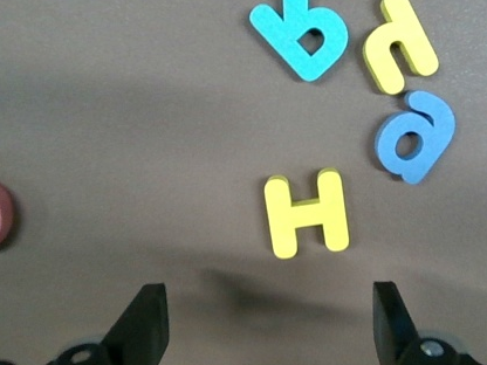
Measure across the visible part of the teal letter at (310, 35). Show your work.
Real span ≈ 2.8 cm
Endpoints: (282, 6), (335, 62)
Span in pixels = √((335 − 282)² + (62 − 6)²) = 77 px
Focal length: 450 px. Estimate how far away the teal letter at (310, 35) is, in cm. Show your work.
Depth = focal length × real span ÷ span in pixels = 450 × 2.8 ÷ 77 = 16.4 cm
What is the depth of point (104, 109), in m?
0.17
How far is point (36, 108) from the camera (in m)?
0.17
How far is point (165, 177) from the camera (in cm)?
17.8
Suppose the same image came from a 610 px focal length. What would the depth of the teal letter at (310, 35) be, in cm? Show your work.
Depth = focal length × real span ÷ span in pixels = 610 × 2.8 ÷ 77 = 22.2 cm
